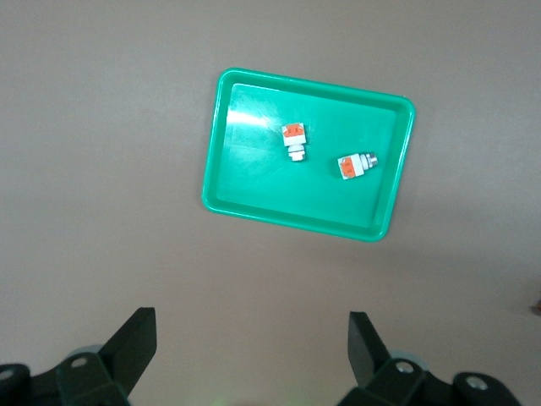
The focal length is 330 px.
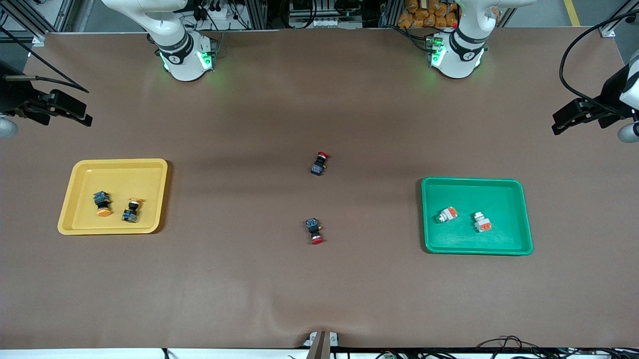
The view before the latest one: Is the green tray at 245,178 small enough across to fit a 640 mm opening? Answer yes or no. Yes
